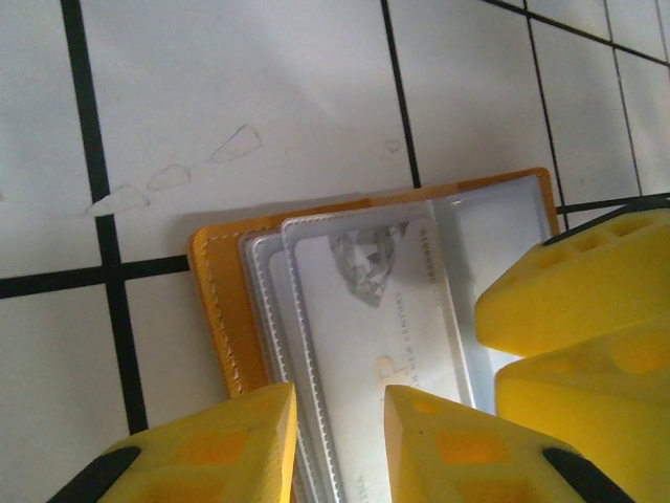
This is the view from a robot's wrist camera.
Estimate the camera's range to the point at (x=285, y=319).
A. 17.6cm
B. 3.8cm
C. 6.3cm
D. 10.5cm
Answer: D. 10.5cm
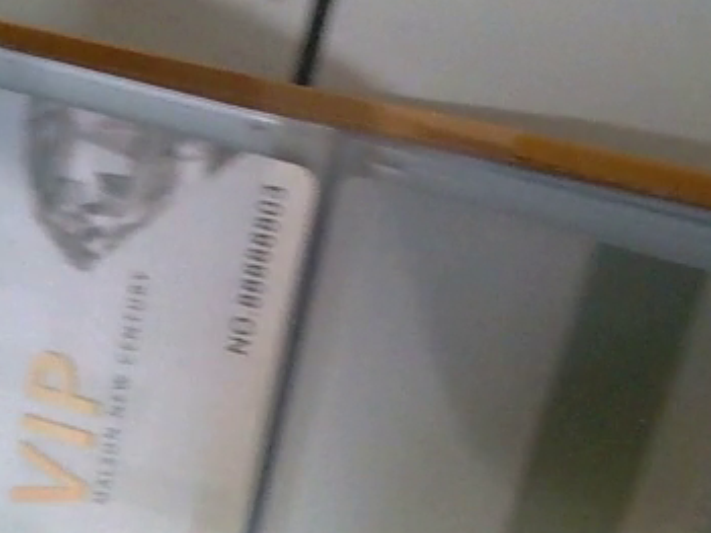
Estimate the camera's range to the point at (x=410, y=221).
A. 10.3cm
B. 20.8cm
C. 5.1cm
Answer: A. 10.3cm
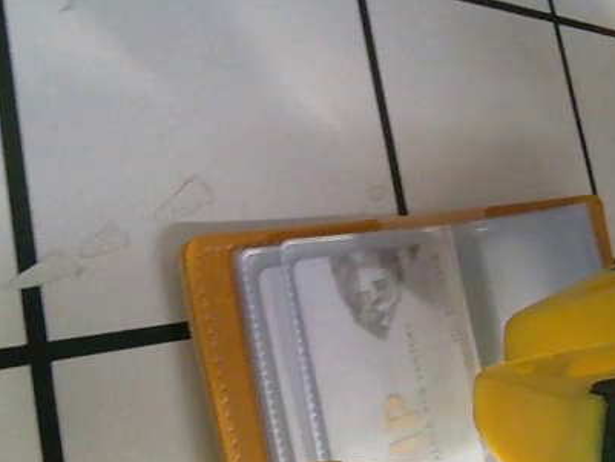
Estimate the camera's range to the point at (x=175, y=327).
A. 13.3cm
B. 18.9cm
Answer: A. 13.3cm
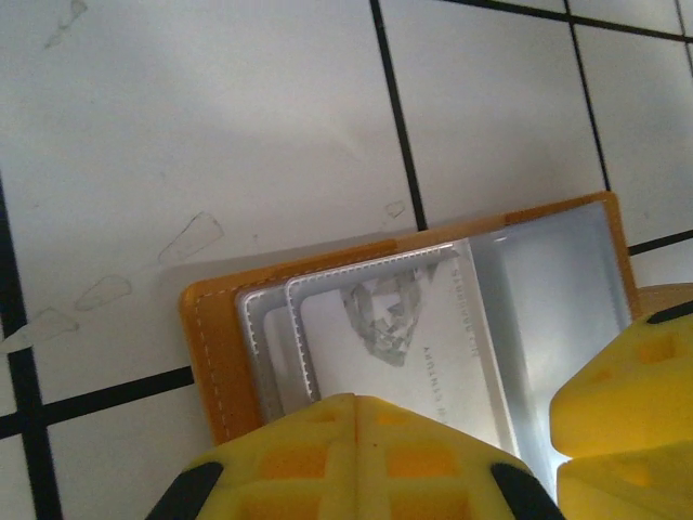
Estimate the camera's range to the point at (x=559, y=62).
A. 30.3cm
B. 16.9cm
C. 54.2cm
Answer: B. 16.9cm
